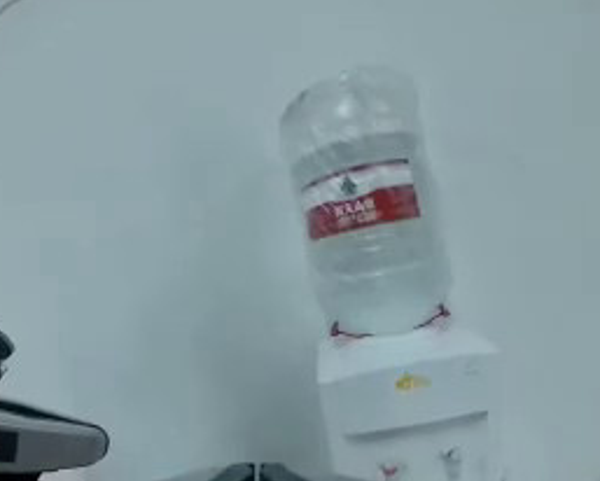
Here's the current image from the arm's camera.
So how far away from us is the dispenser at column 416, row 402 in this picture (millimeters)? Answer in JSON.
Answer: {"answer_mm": 495}
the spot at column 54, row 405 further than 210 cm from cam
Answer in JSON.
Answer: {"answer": false}
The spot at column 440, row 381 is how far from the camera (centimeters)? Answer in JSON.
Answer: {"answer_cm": 49.3}
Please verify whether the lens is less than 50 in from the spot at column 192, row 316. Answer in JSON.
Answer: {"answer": true}
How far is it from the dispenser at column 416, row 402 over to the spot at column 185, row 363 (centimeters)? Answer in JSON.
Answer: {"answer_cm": 56.5}
